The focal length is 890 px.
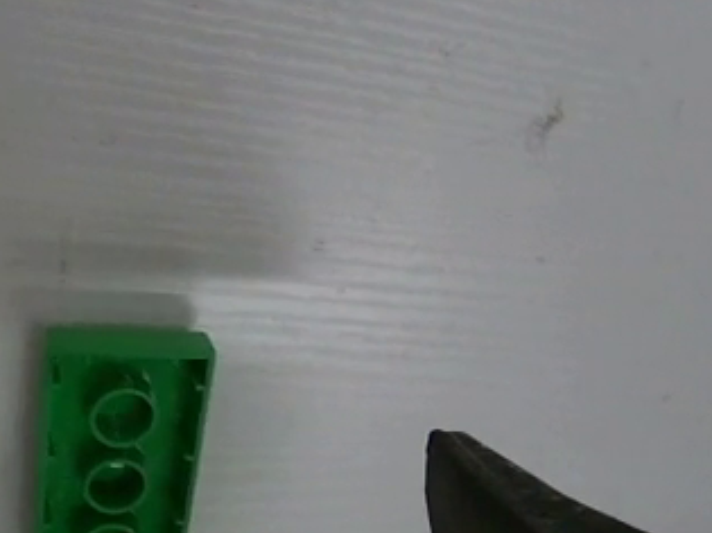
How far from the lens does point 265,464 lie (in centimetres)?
19.2

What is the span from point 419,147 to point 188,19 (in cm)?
5.1

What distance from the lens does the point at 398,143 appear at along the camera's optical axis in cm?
17.4

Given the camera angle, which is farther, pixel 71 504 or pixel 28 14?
pixel 71 504

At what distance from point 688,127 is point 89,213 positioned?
12.4cm

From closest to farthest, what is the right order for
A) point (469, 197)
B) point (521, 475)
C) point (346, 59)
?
point (521, 475) < point (346, 59) < point (469, 197)

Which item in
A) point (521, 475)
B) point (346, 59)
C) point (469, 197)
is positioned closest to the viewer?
point (521, 475)

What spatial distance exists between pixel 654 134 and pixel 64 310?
0.124 meters

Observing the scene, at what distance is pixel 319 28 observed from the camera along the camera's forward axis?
0.523ft

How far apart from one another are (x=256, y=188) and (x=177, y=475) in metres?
0.060

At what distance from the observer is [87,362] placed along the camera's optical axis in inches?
6.21

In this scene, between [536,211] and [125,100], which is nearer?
[125,100]

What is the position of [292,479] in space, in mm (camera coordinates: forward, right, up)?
(196, -14, -48)

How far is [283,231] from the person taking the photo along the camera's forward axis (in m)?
0.172

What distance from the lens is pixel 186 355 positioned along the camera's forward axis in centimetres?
16.0

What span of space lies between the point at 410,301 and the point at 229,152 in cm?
5.2

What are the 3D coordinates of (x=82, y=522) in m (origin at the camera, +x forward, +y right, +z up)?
(0.171, -0.055, -0.052)

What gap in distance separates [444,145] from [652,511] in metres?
0.126

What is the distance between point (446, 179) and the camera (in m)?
0.180

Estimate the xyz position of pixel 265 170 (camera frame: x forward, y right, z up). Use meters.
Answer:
(0.166, -0.017, 0.018)

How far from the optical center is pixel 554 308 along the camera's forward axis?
0.203 m

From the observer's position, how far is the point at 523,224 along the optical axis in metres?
0.191
